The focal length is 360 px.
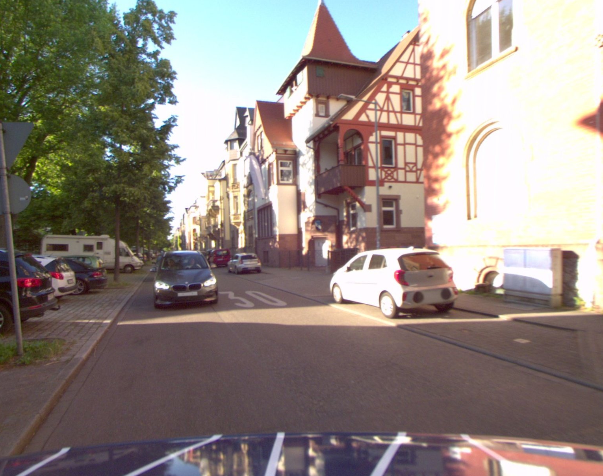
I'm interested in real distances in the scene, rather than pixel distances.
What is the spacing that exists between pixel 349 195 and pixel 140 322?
51.5ft

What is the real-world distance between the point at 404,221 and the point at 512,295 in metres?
14.9

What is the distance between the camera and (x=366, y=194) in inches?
877

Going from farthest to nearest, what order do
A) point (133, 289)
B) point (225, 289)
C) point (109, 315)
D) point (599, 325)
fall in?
point (133, 289) > point (225, 289) > point (109, 315) > point (599, 325)

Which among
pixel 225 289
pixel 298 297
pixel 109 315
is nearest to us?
pixel 109 315

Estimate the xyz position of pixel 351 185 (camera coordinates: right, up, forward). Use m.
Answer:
(2.90, 3.09, 21.90)

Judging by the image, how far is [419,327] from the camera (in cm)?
741

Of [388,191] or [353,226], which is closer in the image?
[388,191]

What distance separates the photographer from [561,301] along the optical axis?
7761 mm

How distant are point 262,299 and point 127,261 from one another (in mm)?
19471

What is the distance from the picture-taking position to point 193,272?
10419mm

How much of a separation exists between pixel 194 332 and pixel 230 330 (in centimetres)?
73

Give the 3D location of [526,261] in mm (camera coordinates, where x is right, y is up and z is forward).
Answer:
(4957, -527, 8296)

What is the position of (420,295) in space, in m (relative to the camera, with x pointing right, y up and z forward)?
(2.39, -1.18, 7.44)

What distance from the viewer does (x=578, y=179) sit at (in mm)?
7847

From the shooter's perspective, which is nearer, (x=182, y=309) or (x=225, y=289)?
(x=182, y=309)

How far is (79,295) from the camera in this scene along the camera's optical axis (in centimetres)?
1269

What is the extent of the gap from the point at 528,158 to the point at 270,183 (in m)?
24.2

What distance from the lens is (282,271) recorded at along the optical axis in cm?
2382

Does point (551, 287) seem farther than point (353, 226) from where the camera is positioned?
No

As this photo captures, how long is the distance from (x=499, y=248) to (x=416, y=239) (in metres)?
14.1

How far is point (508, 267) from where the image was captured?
28.4 feet

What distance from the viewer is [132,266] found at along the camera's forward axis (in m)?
27.6
